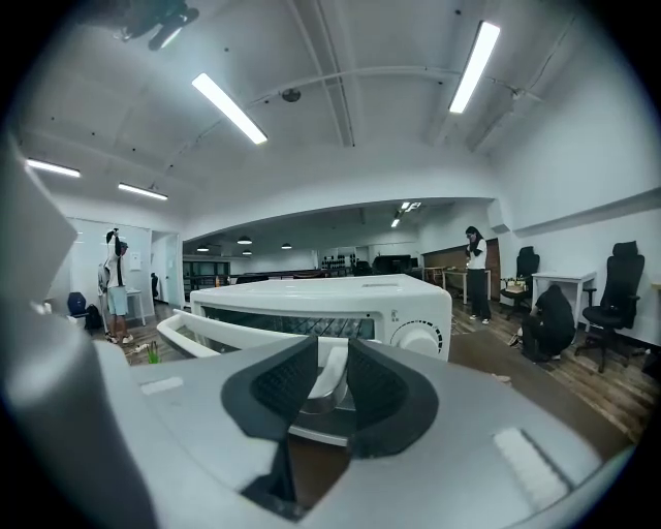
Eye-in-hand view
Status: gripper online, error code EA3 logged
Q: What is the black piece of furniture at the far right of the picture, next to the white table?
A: A black office chair
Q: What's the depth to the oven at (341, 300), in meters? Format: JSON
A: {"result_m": 0.16}
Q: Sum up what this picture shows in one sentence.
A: A wide-angle view past your gripper shows a white toaster oven with its door open in a bright indoor workspace with a few people in the background.
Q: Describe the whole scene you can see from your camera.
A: Your gripper's black fingers are in the foreground, pointing at a white toaster oven whose door is open. Behind it is a large white-walled room with long ceiling lights and a wood-look floor. A person stands on the left, another stands on the right, and someone in dark clothing is crouched near office chairs and a white table.
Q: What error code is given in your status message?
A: EA3
